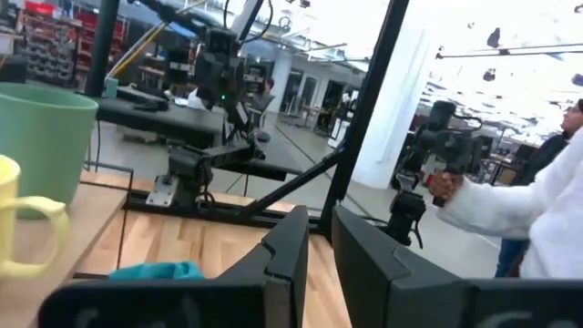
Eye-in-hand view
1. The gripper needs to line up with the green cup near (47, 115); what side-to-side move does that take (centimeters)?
left by 23.8 centimeters
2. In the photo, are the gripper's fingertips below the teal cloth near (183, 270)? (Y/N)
N
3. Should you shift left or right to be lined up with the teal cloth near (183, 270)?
left
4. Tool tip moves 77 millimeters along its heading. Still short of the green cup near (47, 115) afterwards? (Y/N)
Y
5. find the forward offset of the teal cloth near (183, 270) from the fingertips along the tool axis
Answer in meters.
approx. 0.255 meters
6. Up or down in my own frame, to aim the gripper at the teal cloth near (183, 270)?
down
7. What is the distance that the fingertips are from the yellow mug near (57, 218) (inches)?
approx. 7.7 inches
